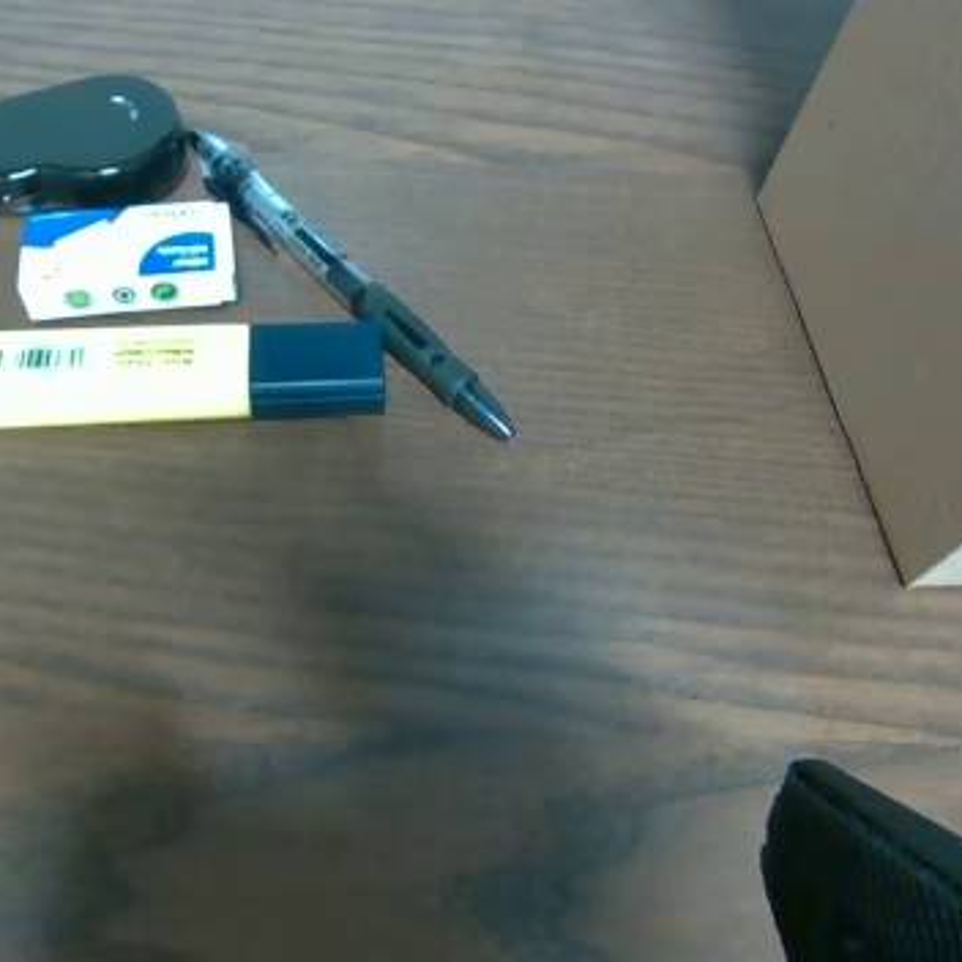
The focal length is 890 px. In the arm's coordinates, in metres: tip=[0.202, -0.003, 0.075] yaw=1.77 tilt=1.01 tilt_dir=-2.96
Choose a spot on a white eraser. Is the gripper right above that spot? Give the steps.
White eraser: at (121, 266)
Going straight down, the gripper lands at: (333, 911)
Gap right in the picture ≈ -0.058 m
Gap up in the picture ≈ 0.152 m
Picture right, in the arm's axes = (cos(yaw), sin(yaw)) = (cos(1.77), sin(1.77)) = (-0.198, 0.980)
Picture up, in the arm's axes = (-sin(yaw), cos(yaw)) = (-0.980, -0.198)
Move = gap right × picture right + gap up × picture up = -0.058 × (-0.198, 0.980) + 0.152 × (-0.980, -0.198) = (-0.137, -0.087) m
New position = tip + move = (0.202, -0.003) + (-0.137, -0.087) = (0.065, -0.090) m
Distance to move = √((-0.137)² + (-0.087)²) = 0.162 m
Lined up (within 0.02 m)? 0.162 ≥ 0.02, so no
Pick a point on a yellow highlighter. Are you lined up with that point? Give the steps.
Yellow highlighter: at (146, 381)
Going straight down, the gripper lands at: (333, 911)
Gap right in the picture ≈ -0.047 m
Gap up in the picture ≈ 0.115 m
Picture right, in the arm's axes = (cos(yaw), sin(yaw)) = (cos(1.77), sin(1.77)) = (-0.198, 0.980)
Picture up, in the arm's axes = (-sin(yaw), cos(yaw)) = (-0.980, -0.198)
Move = gap right × picture right + gap up × picture up = -0.047 × (-0.198, 0.980) + 0.115 × (-0.980, -0.198) = (-0.103, -0.069) m
New position = tip + move = (0.202, -0.003) + (-0.103, -0.069) = (0.099, -0.072) m
Distance to move = √((-0.103)² + (-0.069)²) = 0.124 m
Lined up (within 0.02 m)? 0.124 ≥ 0.02, so no
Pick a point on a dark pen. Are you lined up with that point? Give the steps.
Dark pen: at (348, 282)
Going straight down, the gripper lands at: (333, 911)
Gap right in the picture ≈ 0.001 m
Gap up in the picture ≈ 0.155 m
Picture right, in the arm's axes = (cos(yaw), sin(yaw)) = (cos(1.77), sin(1.77)) = (-0.198, 0.980)
Picture up, in the arm's axes = (-sin(yaw), cos(yaw)) = (-0.980, -0.198)
Move = gap right × picture right + gap up × picture up = 0.001 × (-0.198, 0.980) + 0.155 × (-0.980, -0.198) = (-0.152, -0.030) m
New position = tip + move = (0.202, -0.003) + (-0.152, -0.030) = (0.050, -0.033) m
Distance to move = √((-0.152)² + (-0.030)²) = 0.155 m
Lined up (within 0.02 m)? 0.155 ≥ 0.02, so no
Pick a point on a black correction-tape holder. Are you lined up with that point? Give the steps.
Black correction-tape holder: at (56, 143)
Going straight down, the gripper lands at: (333, 911)
Gap right in the picture ≈ -0.084 m
Gap up in the picture ≈ 0.197 m
Picture right, in the arm's axes = (cos(yaw), sin(yaw)) = (cos(1.77), sin(1.77)) = (-0.198, 0.980)
Picture up, in the arm's axes = (-sin(yaw), cos(yaw)) = (-0.980, -0.198)
Move = gap right × picture right + gap up × picture up = -0.084 × (-0.198, 0.980) + 0.197 × (-0.980, -0.198) = (-0.176, -0.121) m
New position = tip + move = (0.202, -0.003) + (-0.176, -0.121) = (0.026, -0.124) m
Distance to move = √((-0.176)² + (-0.121)²) = 0.214 m
Lined up (within 0.02 m)? 0.214 ≥ 0.02, so no
